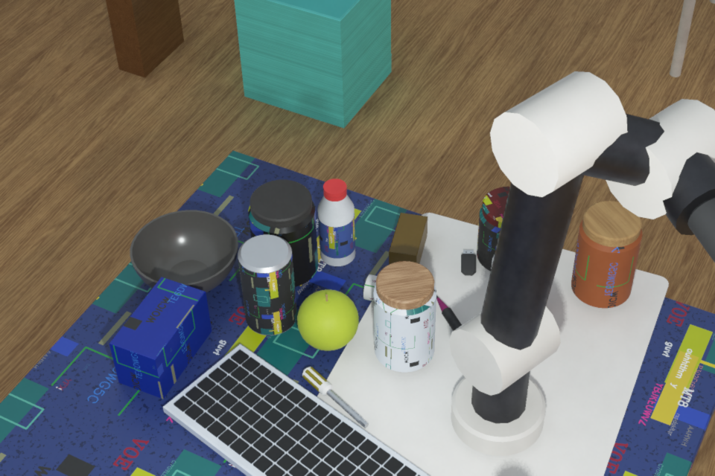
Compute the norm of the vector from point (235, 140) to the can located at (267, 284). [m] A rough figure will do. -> 1.6
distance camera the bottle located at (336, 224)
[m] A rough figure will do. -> 1.6
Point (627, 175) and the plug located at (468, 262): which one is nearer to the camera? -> point (627, 175)
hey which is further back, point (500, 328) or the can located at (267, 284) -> can located at (267, 284)
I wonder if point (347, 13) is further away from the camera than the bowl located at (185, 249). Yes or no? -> Yes.
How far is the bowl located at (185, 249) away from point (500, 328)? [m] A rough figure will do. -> 0.5
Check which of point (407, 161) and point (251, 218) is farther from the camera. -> point (407, 161)
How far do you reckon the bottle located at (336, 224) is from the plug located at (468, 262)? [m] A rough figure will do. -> 0.2
